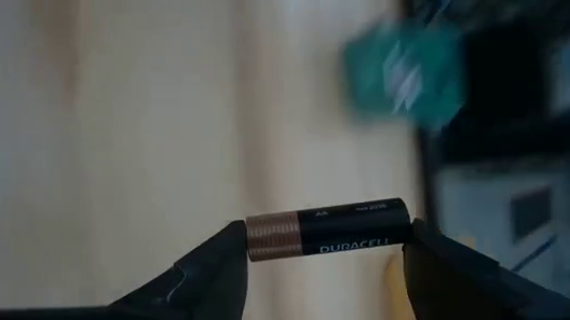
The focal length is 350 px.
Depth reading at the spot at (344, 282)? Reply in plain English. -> From the viewpoint of this photo, the spot at (344, 282) is 0.339 m away.
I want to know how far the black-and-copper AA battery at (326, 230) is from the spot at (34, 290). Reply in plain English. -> From the black-and-copper AA battery at (326, 230) to the spot at (34, 290) it is 0.174 m.
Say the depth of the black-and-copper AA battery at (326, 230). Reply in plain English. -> The black-and-copper AA battery at (326, 230) is at a depth of 0.096 m.
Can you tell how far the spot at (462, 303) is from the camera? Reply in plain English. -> The distance between the lens and the spot at (462, 303) is 0.069 m.
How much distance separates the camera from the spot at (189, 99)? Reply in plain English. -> From where the picture was taken, the spot at (189, 99) is about 0.250 m away.
